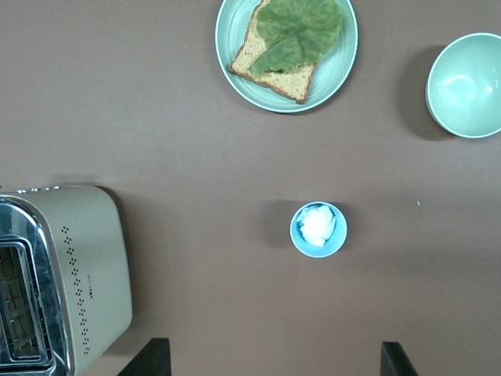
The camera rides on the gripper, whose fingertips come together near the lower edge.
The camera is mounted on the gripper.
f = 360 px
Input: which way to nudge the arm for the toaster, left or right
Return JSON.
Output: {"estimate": "left"}
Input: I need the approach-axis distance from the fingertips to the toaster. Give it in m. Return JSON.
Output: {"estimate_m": 0.256}
